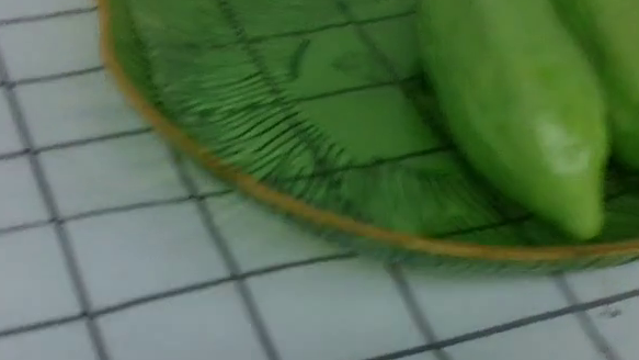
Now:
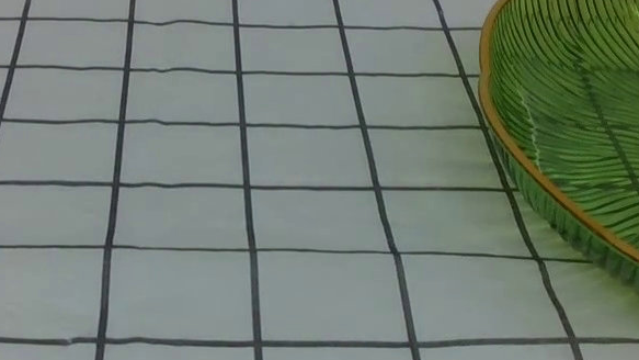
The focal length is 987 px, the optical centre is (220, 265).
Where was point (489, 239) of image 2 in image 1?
[150, 185]
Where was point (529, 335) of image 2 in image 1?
[197, 280]
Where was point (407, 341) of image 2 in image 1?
[80, 314]
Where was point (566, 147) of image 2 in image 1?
[208, 73]
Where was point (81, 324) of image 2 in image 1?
out of view
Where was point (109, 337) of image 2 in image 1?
out of view
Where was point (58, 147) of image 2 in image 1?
out of view
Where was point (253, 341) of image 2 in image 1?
out of view
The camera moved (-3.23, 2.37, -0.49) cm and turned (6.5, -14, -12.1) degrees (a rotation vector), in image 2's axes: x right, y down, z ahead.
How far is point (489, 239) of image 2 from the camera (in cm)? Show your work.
Match in image 1: (150, 185)
Lens distortion: small
Corrected for the turn = (150, 185) rotated by (-6.5, 14, 12.1) degrees = (398, 309)
Shift in x = 398 − 489 = -91 px
Pixels from centre = 398 − 220 = 178 px
Depth = (focal length × move right − pixels from centre × move ahead) / shift = (987 × (-3.23) − 178 × (-0.49)) / (-91) = (-3188.01 − (-87.22)) / (-91) = -3100.79 / (-91) = 34.1 cm
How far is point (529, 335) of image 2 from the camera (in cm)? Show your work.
Match in image 1: (197, 280)
Lens distortion: small
Corrected for the turn = (197, 280) rotated by (-6.5, 14, 12.1) degrees = (426, 415)
Shift in x = 426 − 529 = -103 px
Pixels from centre = 426 − 220 = 206 px
Depth = (focal length × move right − pixels from centre × move ahead) / shift = (987 × (-3.23) − 206 × (-0.49)) / (-103) = (-3188.01 − (-100.94)) / (-103) = -3087.07 / (-103) = 30.0 cm
